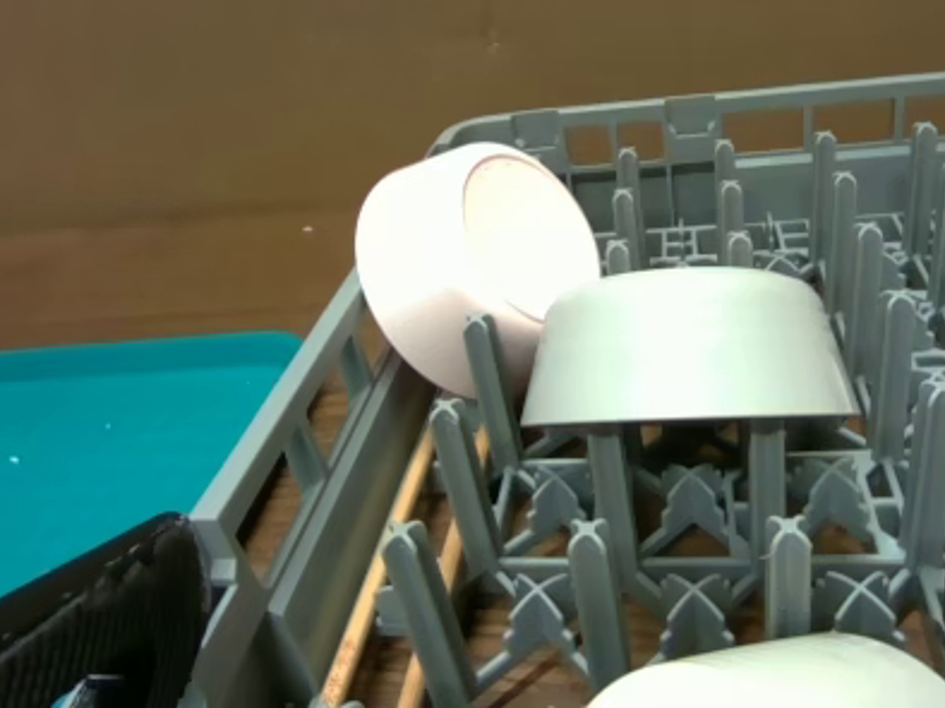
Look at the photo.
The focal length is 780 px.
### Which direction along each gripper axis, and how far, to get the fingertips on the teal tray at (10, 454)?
Using the gripper's own axes, the move from the fingertips to the teal tray at (10, 454) is 0.306 m to the left, 0.192 m down and 0.266 m forward.

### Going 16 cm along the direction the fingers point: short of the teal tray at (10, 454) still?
Yes

